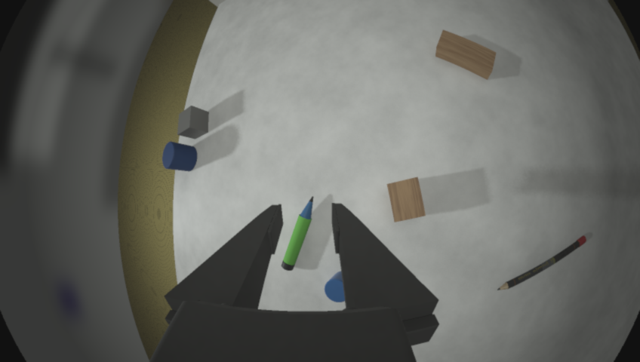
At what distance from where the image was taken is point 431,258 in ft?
0.616

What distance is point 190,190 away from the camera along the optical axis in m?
0.337

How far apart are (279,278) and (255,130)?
201mm

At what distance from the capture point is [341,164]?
23.2 cm

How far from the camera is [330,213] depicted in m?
0.233

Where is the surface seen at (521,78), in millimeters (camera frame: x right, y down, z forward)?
(234, -119, 149)

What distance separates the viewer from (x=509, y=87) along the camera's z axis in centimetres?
15.8

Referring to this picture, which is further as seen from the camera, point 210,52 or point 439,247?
point 210,52

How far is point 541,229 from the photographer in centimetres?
13.7

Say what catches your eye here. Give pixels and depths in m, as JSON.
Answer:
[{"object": "cube", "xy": [193, 122], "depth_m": 0.298}, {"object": "marker", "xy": [297, 237], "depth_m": 0.230}, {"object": "block", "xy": [406, 199], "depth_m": 0.175}, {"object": "pencil", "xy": [543, 265], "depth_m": 0.125}, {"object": "cylinder", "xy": [335, 288], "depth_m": 0.197}]

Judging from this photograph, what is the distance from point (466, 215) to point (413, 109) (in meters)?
0.122

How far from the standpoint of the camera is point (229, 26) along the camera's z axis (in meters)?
0.342

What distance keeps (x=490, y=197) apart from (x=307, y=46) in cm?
29.3

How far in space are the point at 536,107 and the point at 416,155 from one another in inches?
6.62

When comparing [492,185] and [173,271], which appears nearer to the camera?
[492,185]

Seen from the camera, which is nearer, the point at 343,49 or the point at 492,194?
the point at 492,194

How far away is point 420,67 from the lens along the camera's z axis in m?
0.201

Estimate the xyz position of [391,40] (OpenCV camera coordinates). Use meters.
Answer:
(0.088, -0.173, 0.215)
